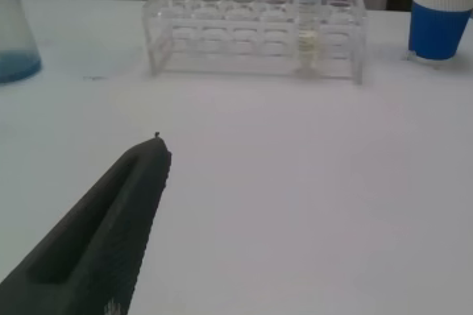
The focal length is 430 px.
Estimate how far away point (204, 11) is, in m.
0.468
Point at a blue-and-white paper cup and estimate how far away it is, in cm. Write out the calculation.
Pixel: (440, 8)
Edge pixels: (412, 6), (464, 27)
Apparent span = √((464 - 412)² + (27 - 6)²) = 56 px
Real span ≈ 6.4 cm
Distance = focal length · real span / apparent span = 430 · 6.4 / 56 = 49.1 cm
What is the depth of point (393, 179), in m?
0.356
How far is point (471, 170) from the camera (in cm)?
36.9
